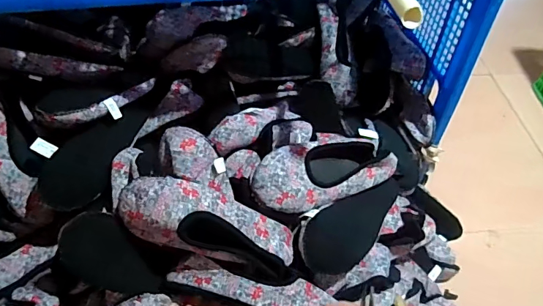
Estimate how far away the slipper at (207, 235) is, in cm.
59.6
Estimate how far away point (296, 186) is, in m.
0.67
